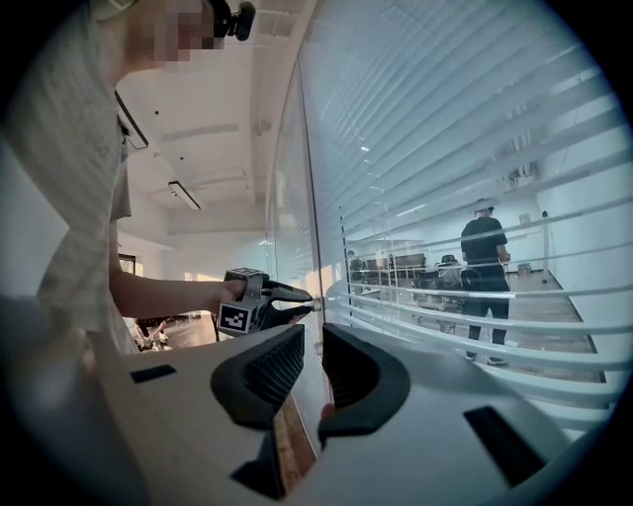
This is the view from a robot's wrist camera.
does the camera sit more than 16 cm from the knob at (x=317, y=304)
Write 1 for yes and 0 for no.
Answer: 1
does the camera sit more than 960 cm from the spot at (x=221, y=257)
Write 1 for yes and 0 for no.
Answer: 0
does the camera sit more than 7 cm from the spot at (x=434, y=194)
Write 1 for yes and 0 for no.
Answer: 1
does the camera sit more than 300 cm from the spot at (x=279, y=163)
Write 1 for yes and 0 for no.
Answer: 0
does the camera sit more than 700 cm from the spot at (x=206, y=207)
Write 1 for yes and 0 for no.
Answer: 0
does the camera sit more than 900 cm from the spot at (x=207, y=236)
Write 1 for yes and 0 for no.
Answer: 0
